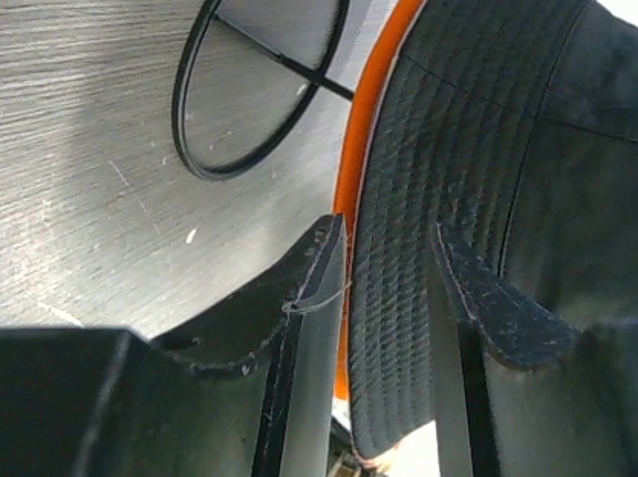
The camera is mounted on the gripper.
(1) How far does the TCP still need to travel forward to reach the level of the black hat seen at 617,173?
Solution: About 0.048 metres, forward only.
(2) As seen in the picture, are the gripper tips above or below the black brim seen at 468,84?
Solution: The gripper tips appear below the black brim seen at 468,84 in the picture.
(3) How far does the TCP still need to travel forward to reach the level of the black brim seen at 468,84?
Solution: About 0.074 metres, forward only.
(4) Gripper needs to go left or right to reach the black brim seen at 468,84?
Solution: Right, that's it.
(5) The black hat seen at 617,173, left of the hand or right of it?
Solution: Right, as far as I can tell.
